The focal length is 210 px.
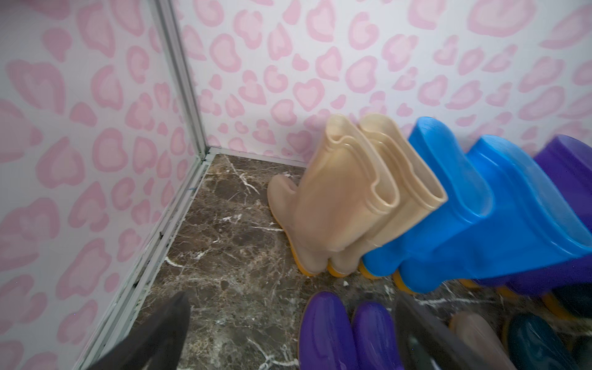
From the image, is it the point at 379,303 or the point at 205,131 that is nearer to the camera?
the point at 379,303

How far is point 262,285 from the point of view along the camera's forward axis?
1.317 feet

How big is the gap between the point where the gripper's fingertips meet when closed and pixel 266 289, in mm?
337

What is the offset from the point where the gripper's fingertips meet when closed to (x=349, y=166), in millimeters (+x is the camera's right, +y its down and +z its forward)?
(79, -73, 177)

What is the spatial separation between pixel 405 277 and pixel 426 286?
0.034 metres

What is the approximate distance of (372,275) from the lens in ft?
1.361

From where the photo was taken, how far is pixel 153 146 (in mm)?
451

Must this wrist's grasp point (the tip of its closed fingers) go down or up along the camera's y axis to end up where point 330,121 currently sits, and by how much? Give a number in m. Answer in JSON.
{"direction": "up", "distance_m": 0.129}

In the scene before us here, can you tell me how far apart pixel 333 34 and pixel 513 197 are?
1.231 feet

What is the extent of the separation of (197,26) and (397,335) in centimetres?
54.3

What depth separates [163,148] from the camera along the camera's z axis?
490mm

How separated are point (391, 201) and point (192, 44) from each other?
0.492m

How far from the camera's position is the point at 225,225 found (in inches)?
18.54

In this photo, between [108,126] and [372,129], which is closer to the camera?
[372,129]

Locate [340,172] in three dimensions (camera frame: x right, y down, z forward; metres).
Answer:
(0.072, -0.016, 0.287)

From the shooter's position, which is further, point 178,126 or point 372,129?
point 178,126

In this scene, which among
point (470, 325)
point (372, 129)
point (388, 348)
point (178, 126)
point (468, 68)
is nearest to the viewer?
point (372, 129)

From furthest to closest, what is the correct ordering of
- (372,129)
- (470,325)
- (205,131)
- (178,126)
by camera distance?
(205,131), (178,126), (470,325), (372,129)

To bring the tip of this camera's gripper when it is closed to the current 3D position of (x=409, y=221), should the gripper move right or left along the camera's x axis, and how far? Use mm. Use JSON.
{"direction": "right", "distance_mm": 142}

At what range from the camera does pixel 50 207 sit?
10.85 inches

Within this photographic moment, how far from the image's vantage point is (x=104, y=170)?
13.66 inches

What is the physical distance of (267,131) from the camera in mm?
581

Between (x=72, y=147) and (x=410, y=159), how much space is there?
456mm

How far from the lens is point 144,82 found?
0.397 meters

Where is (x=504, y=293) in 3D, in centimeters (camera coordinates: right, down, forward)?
(44.8, 21.1, 42.9)

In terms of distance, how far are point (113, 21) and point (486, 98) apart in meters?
0.715

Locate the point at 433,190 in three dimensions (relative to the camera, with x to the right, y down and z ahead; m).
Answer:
(0.154, 0.005, 0.221)
